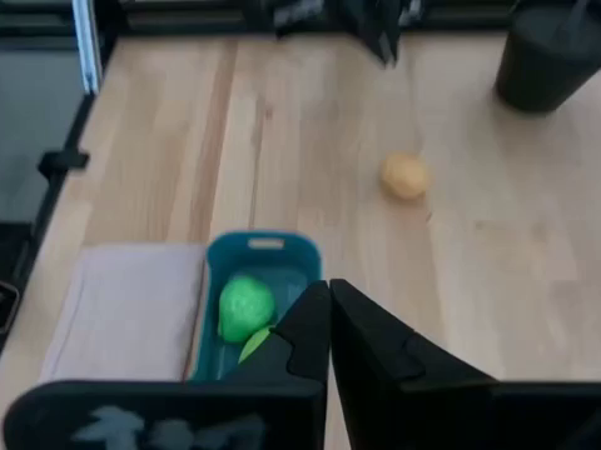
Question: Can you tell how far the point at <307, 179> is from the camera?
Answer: 45.4 centimetres

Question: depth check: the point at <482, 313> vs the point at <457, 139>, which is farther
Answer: the point at <457, 139>

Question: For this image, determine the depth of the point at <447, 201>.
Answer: 43.8 centimetres

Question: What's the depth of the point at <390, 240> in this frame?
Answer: 41.6 centimetres

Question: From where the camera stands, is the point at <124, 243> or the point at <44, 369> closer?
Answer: the point at <44, 369>

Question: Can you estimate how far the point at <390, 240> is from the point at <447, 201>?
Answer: 8.1 centimetres

